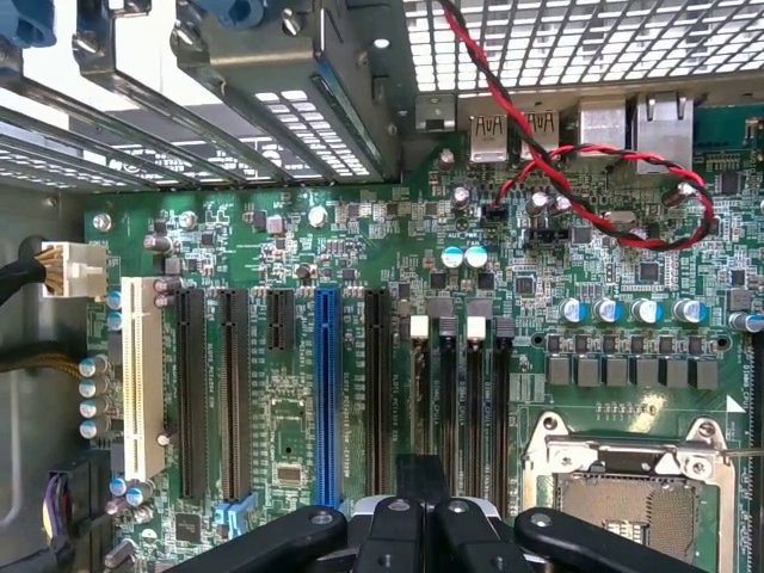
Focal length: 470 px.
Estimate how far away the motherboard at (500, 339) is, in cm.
19.5
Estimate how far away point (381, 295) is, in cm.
18.4
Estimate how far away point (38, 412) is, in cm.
19.7
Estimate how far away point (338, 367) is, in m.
0.19
